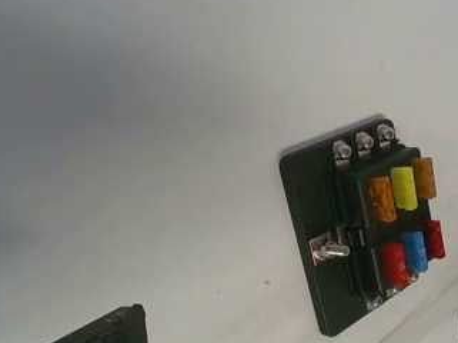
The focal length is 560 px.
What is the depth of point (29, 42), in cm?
15.7
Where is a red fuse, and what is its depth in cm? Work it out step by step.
Location: (393, 250)
Opposite edges: (391, 243), (398, 286)
Apparent size = sqrt((398 - 391)**2 + (286 - 243)**2) = 44 px
Physical size ~ 1.9 cm
Depth = focal length * physical size / apparent size = 560 * 1.9 / 44 = 24.2 cm
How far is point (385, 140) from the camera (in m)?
0.253
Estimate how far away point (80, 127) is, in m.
0.169
